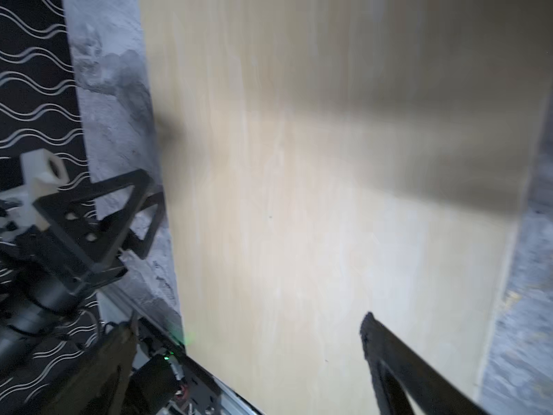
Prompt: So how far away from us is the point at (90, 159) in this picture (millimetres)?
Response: 363

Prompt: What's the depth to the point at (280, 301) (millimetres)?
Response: 224

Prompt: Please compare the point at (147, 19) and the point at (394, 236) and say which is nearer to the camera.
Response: point at (394, 236)

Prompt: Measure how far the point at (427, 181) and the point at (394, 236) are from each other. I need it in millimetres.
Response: 37

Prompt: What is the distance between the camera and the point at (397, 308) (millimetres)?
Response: 174

